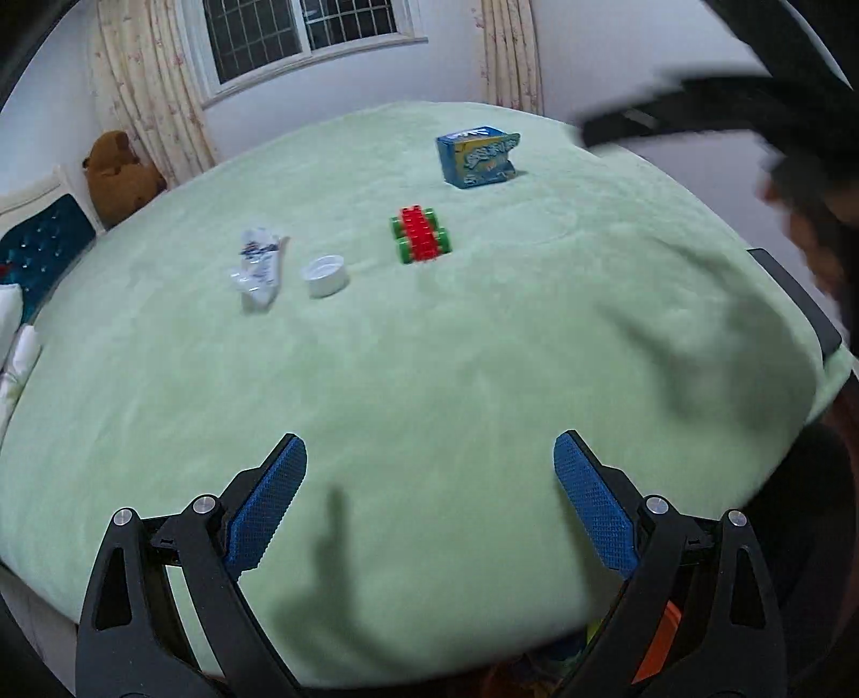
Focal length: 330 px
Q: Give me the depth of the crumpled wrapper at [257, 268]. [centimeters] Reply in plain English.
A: The crumpled wrapper at [257, 268] sits 25.2 cm from the camera.
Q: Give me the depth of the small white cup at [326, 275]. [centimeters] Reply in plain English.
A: The small white cup at [326, 275] sits 22.9 cm from the camera.
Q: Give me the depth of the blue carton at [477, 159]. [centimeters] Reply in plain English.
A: The blue carton at [477, 159] sits 31.7 cm from the camera.
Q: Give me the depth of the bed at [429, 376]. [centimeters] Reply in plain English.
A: The bed at [429, 376] sits 17.1 cm from the camera.
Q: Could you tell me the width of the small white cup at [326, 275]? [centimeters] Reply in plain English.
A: Measured across, the small white cup at [326, 275] comes to 3.1 cm.
